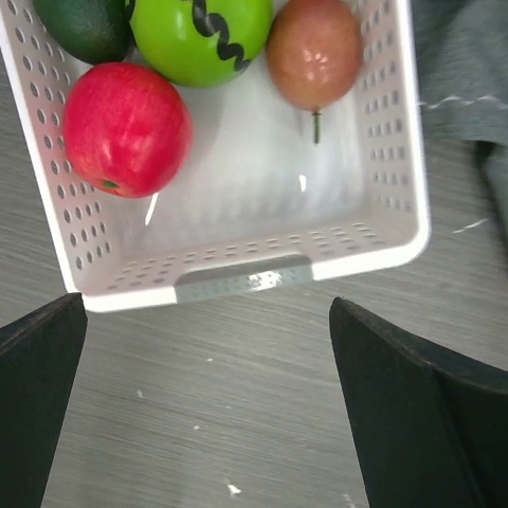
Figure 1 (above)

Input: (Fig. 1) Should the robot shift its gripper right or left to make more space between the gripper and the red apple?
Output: Right.
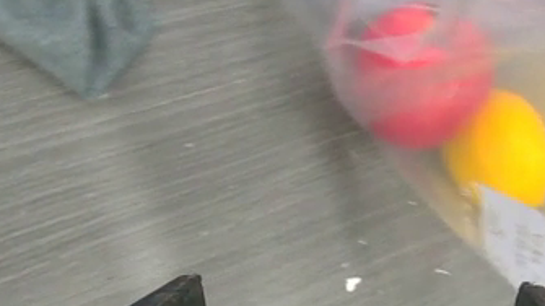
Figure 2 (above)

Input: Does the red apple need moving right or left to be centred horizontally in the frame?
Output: Left.
